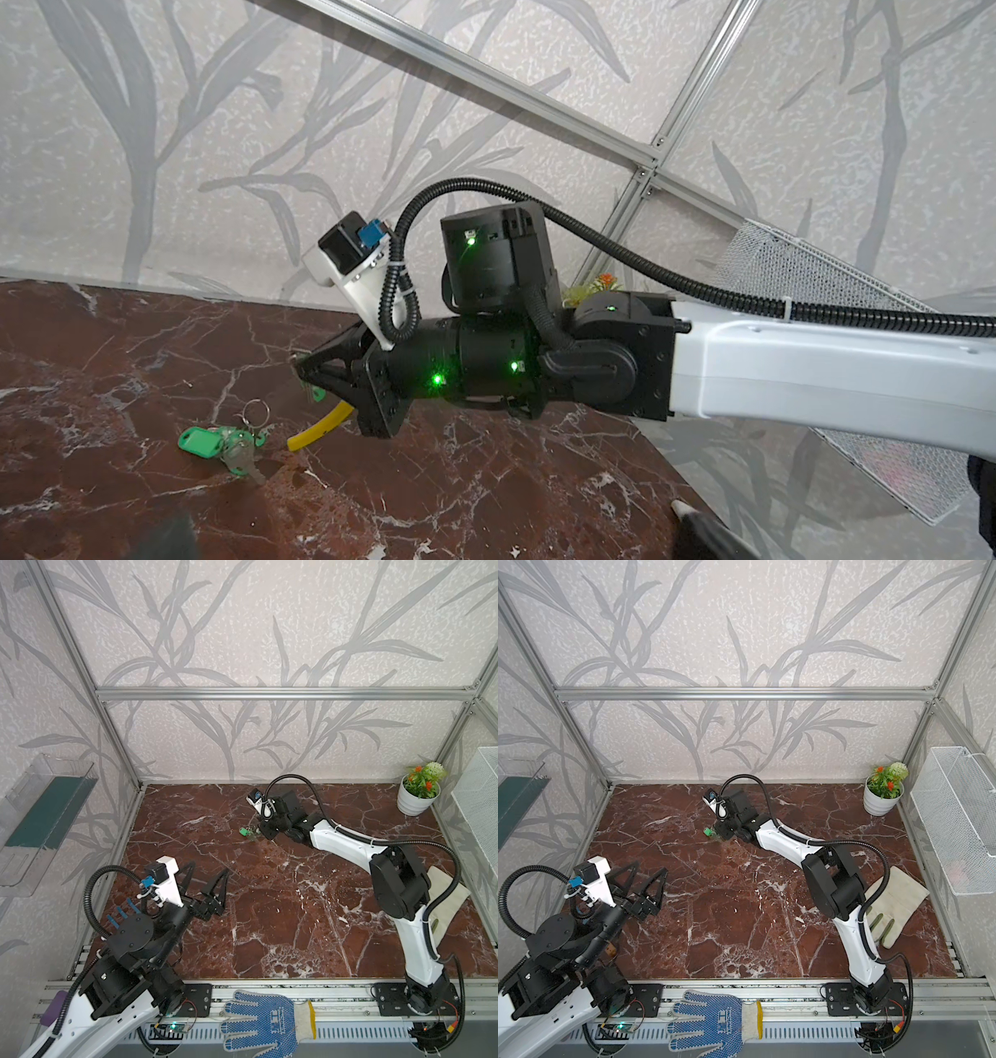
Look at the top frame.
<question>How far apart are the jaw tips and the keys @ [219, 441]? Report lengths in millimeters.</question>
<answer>443mm</answer>
